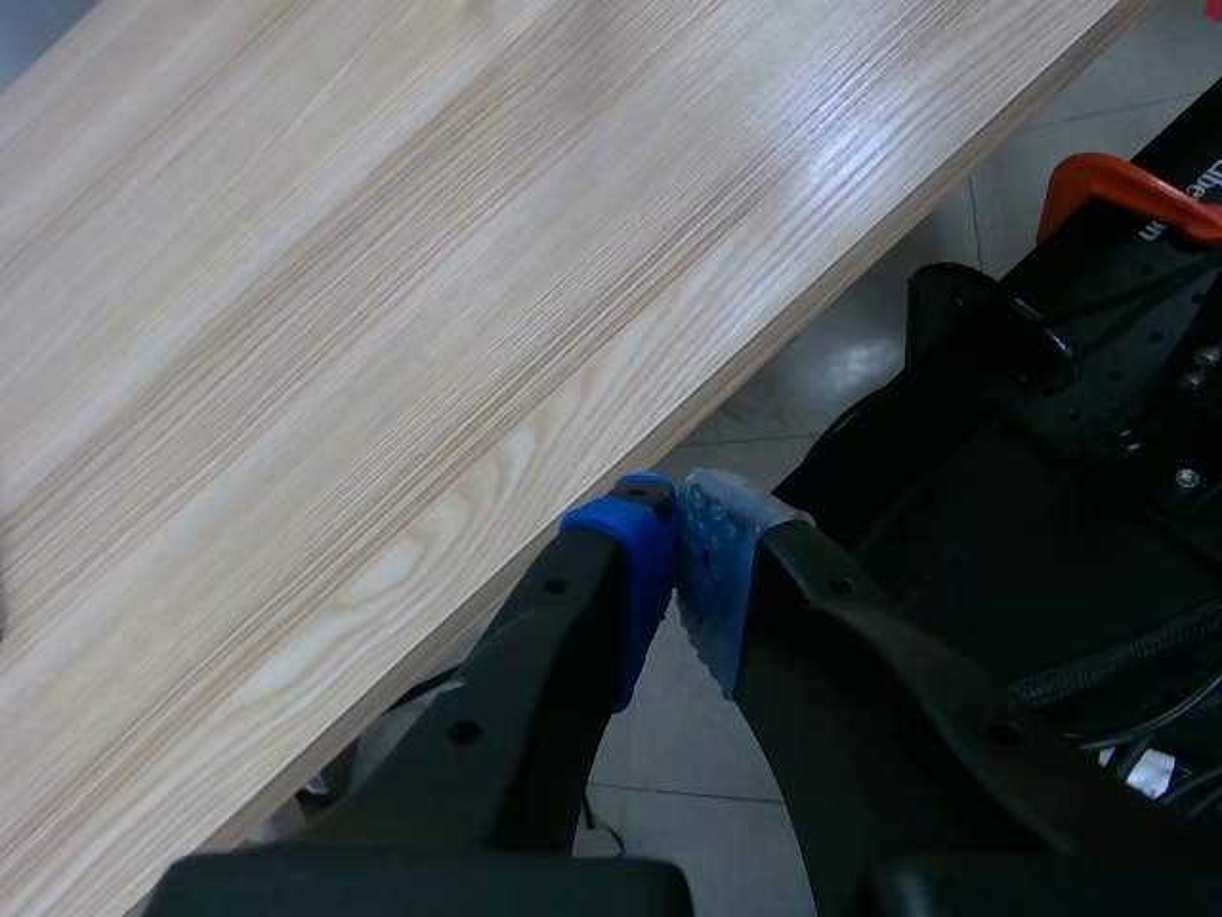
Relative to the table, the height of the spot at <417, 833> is 141 millimeters.
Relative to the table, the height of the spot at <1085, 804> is 121 millimeters.
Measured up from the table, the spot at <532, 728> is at 130 millimeters.
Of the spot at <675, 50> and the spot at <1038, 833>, the spot at <1038, 833> is higher.
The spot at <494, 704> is 130 millimeters above the table.
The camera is 193 millimeters above the table.
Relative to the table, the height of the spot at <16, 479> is 0 millimeters.
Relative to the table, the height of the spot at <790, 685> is 96 millimeters.
